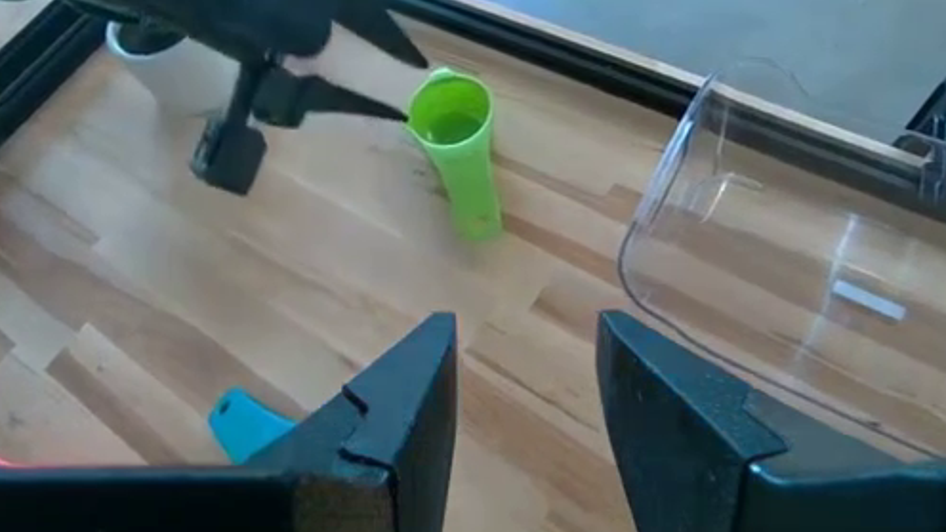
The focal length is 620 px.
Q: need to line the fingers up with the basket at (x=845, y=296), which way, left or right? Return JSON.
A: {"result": "right"}
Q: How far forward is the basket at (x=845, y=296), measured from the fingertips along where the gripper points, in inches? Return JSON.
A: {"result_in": 10.0}
